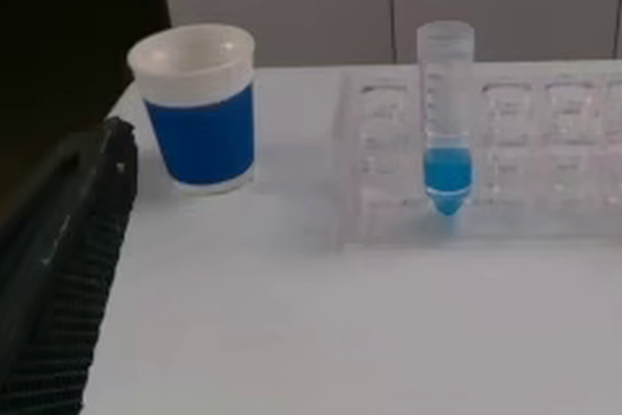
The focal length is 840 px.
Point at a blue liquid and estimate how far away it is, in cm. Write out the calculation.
Position in the image: (447, 167)
Endpoints: (447, 149), (447, 213)
Size in pixels = 213 - 149 = 64 px
Real size ≈ 3.8 cm
Depth = focal length * real size / size in pixels = 840 * 3.8 / 64 = 49.9 cm
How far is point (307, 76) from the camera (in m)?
0.69
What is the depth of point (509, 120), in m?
0.48
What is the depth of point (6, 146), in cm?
217.5
